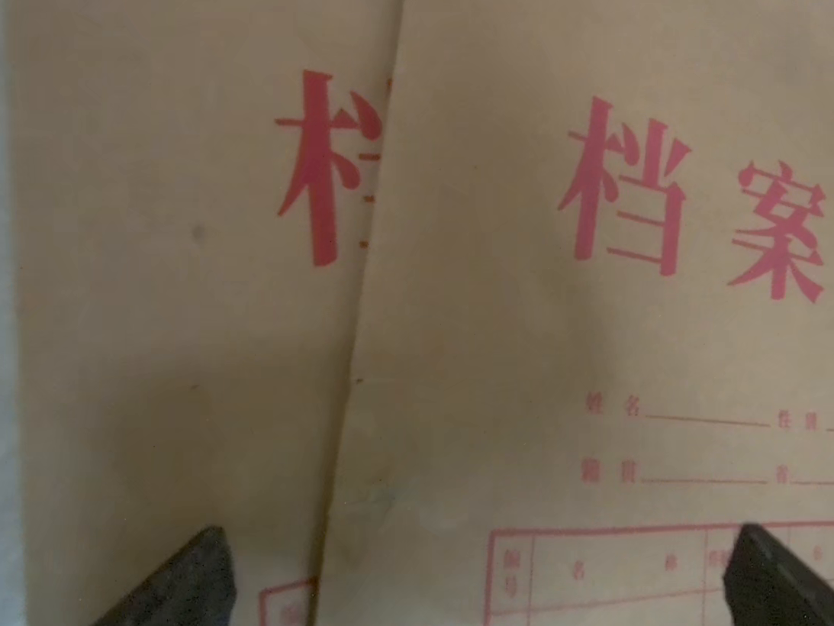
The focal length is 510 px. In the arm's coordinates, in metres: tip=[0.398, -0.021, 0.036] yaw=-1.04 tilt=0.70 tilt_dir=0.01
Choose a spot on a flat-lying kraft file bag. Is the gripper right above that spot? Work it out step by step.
Flat-lying kraft file bag: pixel (678, 327)
Going straight down, the gripper lands at: (452, 519)
Error right in the picture ≈ 0.065 m
Error up in the picture ≈ 0.041 m
Picture right, in the arm's axes = (cos(yaw), sin(yaw)) = (cos(-1.04), sin(-1.04)) = (0.506, -0.862)
Picture up, in the arm's axes = (-sin(yaw), cos(yaw)) = (0.862, 0.506)
Move = error right × picture right + error up × picture up = 0.065 × (0.506, -0.862) + 0.041 × (0.862, 0.506) = (0.068, -0.035) m
New position = tip + move = (0.398, -0.021) + (0.068, -0.035) = (0.466, -0.056) m
Length of the move = √(0.068² + (-0.035)²) = 0.076 m
Lined up (within 0.02 m)? 0.076 ≥ 0.02, so no
